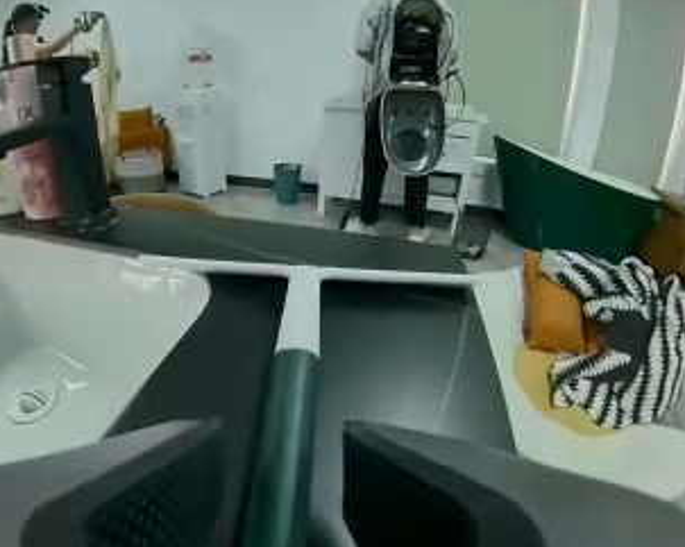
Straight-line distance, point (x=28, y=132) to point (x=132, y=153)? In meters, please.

2.433

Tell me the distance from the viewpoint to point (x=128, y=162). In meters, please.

2.030

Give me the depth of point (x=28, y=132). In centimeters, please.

20.8

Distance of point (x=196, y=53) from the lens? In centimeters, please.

206.7

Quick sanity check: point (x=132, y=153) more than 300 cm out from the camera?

no

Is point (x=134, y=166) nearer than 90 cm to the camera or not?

no

